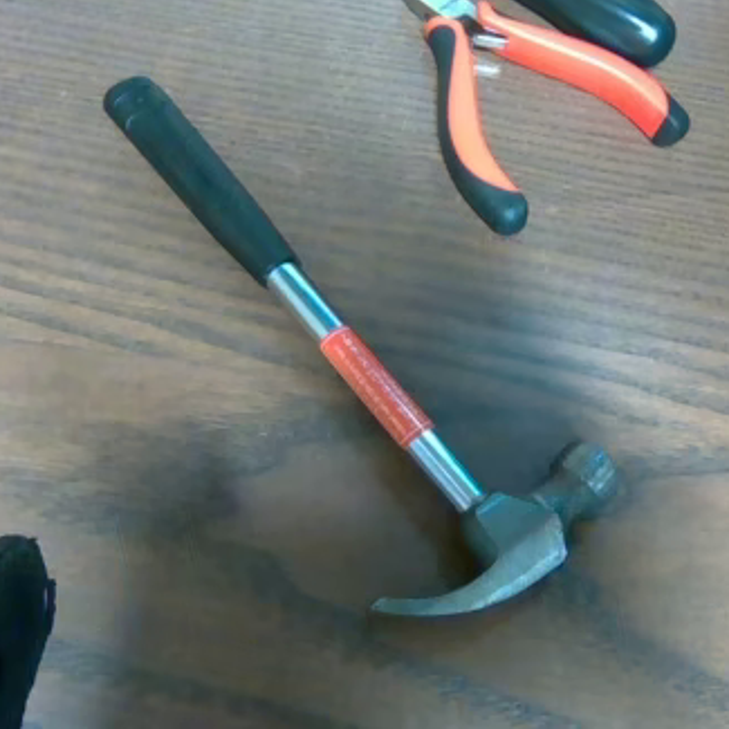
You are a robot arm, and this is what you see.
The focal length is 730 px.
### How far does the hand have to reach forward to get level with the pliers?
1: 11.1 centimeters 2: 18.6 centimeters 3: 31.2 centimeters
2

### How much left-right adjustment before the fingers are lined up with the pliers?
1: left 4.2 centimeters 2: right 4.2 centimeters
2

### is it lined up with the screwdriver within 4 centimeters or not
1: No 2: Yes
1

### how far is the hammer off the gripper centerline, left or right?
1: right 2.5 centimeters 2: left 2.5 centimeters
1

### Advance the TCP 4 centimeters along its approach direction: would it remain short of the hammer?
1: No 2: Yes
2

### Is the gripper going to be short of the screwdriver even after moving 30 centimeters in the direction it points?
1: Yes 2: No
2

